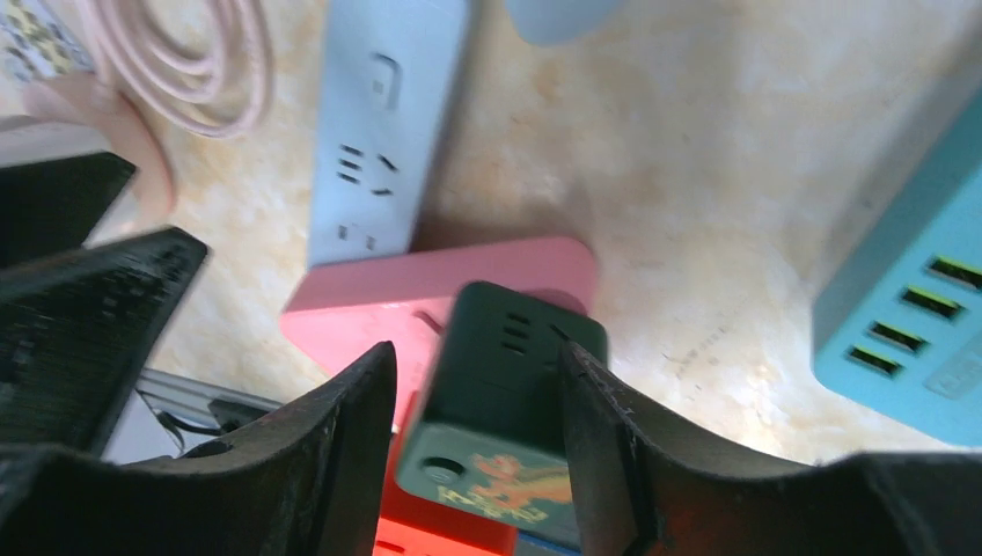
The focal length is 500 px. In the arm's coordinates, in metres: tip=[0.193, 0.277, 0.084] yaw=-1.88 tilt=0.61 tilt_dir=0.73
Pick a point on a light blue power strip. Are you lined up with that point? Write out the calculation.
Light blue power strip: at (898, 306)
Spot straight below the gripper: (481, 346)
Gap right in the image ≈ 0.098 m
Gap up in the image ≈ 0.026 m
Image right, in the arm's axes = (cos(yaw), sin(yaw)) = (cos(-1.88), sin(-1.88)) = (-0.304, -0.953)
Image up, in the arm's axes = (-sin(yaw), cos(yaw)) = (0.953, -0.304)
Move = gap right × image right + gap up × image up = 0.098 × (-0.304, -0.953) + 0.026 × (0.953, -0.304) = (-0.005, -0.101) m
Target = tip + move = (0.193, 0.277) + (-0.005, -0.101) = (0.188, 0.176) m
Length of the move = √((-0.005)² + (-0.101)²) = 0.101 m
Lined up (within 0.02 m)? 0.101 ≥ 0.02, so no
